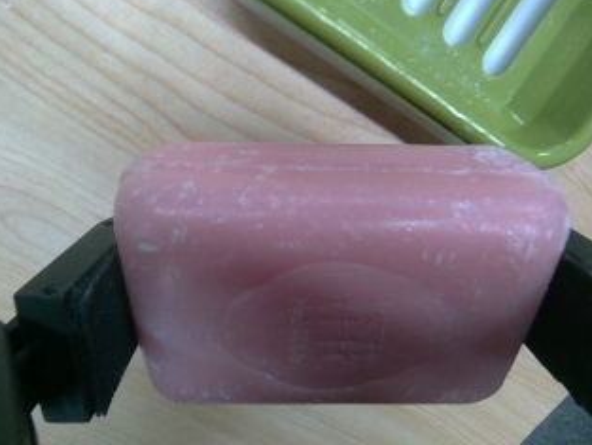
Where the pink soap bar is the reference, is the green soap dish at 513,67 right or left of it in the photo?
right
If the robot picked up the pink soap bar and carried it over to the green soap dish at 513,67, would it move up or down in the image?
up
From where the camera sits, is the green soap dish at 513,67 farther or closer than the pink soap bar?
farther
